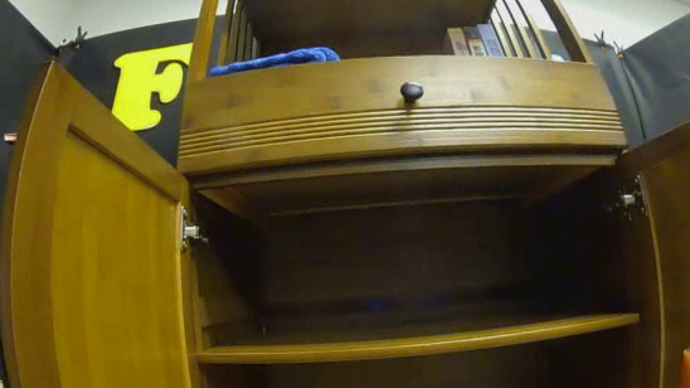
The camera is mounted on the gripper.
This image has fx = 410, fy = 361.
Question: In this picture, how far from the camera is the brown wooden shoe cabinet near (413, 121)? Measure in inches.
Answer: Depth: 17.8in.

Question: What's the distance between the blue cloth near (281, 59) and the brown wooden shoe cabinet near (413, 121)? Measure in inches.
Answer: Somewhere around 8.9in.

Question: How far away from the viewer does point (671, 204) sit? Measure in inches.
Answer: About 12.6in from the camera.

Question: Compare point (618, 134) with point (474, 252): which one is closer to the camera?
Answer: Point (618, 134) sits closer.

